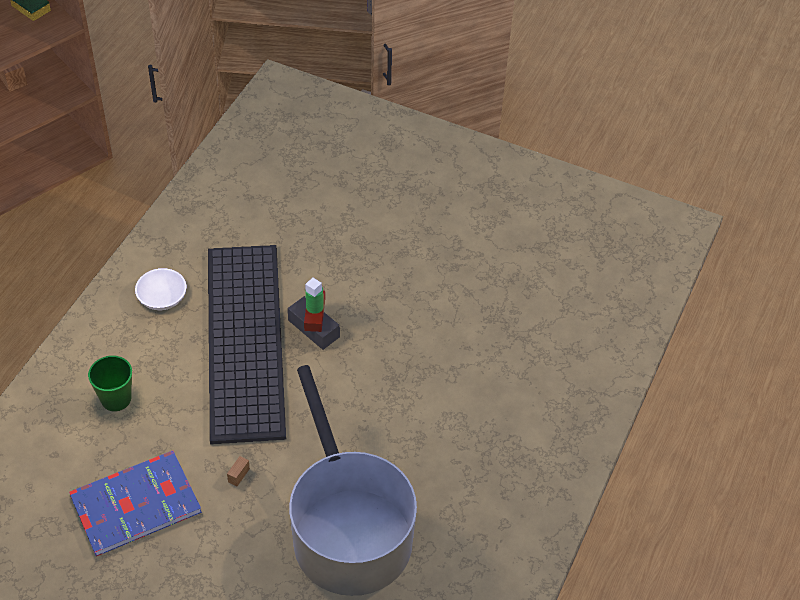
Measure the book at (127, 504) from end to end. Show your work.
Physical size ~ 18.3 cm
Edges: (82, 524), (187, 480)
Size in the image = sqrt((187 - 82)**2 + (524 - 480)**2) = 114 px
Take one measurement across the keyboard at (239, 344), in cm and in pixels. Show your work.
Physical size ~ 12.7 cm
Edges: (209, 346), (280, 342)
Size in the image = sqrt((280 - 209)**2 + (346 - 342)**2) = 71 px
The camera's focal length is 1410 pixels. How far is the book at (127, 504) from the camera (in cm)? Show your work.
Distance from the camera = focal length * physical size / size in the image = 1410 * 18.3 / 114 = 226.3 cm
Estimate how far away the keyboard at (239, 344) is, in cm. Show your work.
Distance from the camera = focal length * physical size / size in the image = 1410 * 12.7 / 71 = 252.2 cm
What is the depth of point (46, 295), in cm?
357.7
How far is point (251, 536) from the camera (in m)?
2.30
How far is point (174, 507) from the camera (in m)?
2.31
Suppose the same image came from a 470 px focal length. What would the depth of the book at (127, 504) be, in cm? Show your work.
Distance from the camera = focal length * physical size / size in the image = 470 * 18.3 / 114 = 75.4 cm
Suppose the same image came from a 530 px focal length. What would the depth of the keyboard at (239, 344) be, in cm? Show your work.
Distance from the camera = focal length * physical size / size in the image = 530 * 12.7 / 71 = 94.8 cm
